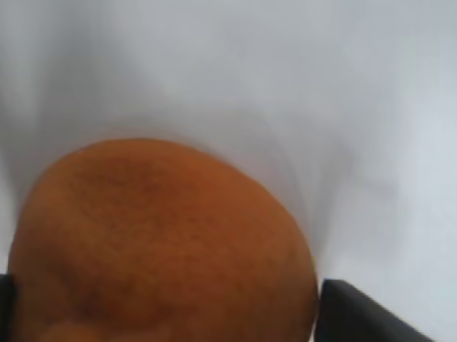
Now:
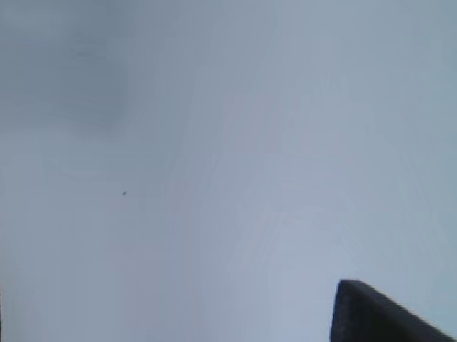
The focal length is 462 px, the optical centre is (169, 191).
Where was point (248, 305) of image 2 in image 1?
out of view
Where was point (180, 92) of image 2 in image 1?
out of view
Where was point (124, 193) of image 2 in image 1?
out of view
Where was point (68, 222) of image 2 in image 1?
out of view
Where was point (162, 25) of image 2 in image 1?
out of view
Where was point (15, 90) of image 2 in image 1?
out of view
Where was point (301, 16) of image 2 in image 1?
out of view
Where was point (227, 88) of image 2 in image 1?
out of view
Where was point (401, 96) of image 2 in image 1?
out of view
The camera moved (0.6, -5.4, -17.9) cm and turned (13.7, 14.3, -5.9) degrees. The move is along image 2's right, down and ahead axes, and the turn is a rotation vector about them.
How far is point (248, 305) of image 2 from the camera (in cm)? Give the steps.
In image 1: out of view, so can't triangulate
Depth by eye: about 31.5 cm
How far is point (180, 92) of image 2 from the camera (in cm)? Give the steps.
In image 1: out of view, so can't triangulate
Depth by eye: about 29.0 cm
